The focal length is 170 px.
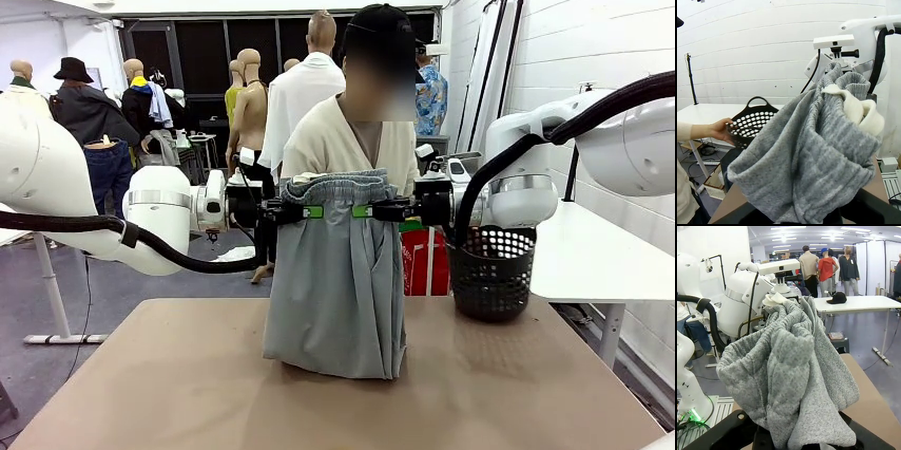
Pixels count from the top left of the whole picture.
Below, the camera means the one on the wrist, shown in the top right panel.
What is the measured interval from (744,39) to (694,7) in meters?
0.949

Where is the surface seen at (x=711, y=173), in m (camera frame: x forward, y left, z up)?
(1.508, 0.785, -0.622)

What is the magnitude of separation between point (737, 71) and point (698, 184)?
138.9cm

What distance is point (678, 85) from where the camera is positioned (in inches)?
82.52

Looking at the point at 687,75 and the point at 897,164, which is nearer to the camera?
the point at 897,164

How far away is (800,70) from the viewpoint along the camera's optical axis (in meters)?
1.692

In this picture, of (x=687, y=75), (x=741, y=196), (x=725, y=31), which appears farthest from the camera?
(x=687, y=75)

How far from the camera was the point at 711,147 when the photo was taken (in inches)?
81.51

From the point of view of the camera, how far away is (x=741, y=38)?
1.709m

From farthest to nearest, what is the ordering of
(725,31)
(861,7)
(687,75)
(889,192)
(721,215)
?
(687,75), (725,31), (861,7), (889,192), (721,215)

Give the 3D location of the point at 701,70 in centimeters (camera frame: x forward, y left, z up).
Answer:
(193.8, 114.0, 54.1)

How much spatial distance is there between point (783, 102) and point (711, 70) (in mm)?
993

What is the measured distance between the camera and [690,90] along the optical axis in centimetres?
207.8

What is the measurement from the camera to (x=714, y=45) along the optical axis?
1.790 meters

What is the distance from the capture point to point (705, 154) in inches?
77.02

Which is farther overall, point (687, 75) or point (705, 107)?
point (687, 75)

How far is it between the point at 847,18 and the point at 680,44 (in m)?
2.134

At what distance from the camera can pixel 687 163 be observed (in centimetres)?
197.5

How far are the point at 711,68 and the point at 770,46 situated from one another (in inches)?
31.79

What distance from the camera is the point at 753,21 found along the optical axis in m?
1.621

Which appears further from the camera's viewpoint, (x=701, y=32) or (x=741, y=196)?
(x=701, y=32)

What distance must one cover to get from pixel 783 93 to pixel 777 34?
63.1 centimetres

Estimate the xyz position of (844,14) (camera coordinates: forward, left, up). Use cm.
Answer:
(142.4, -54.5, 97.7)
